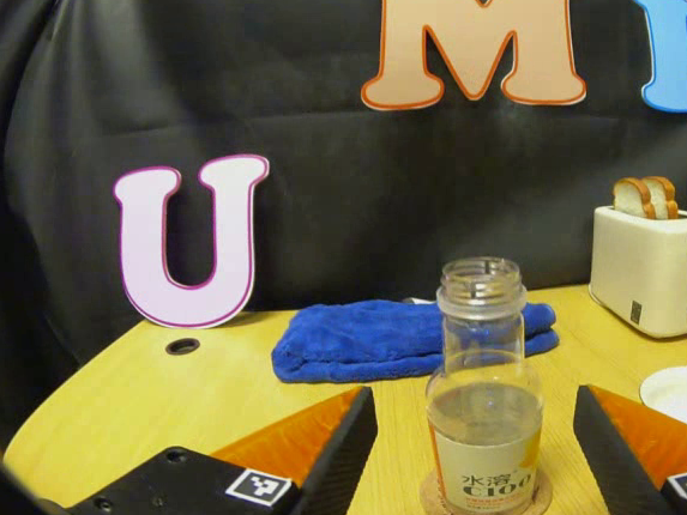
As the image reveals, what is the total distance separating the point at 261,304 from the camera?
0.608m

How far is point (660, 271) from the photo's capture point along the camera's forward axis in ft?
1.013

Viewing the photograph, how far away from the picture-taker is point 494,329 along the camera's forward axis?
0.450 ft

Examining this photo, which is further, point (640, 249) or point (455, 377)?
point (640, 249)

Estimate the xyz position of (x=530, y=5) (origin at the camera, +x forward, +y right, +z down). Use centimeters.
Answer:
(39.9, 23.8, -42.6)

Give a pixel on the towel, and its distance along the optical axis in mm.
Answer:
[379, 337], 421 mm

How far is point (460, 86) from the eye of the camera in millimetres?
448

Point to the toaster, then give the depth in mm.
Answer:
(655, 272), 315 mm

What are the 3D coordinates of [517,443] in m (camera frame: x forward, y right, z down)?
(0.141, 0.069, 0.098)

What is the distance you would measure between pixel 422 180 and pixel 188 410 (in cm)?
43.9

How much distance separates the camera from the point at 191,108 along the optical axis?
20.70 inches

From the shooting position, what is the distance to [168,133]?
54.2cm

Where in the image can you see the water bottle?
(486,392)

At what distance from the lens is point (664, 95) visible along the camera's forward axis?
15.97 inches

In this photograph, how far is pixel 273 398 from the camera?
0.371 m

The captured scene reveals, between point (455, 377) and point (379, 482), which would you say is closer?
point (455, 377)

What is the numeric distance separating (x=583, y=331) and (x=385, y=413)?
27.1 cm

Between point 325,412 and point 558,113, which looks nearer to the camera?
point 325,412

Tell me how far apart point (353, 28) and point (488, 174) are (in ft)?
1.030

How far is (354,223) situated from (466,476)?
43.0cm
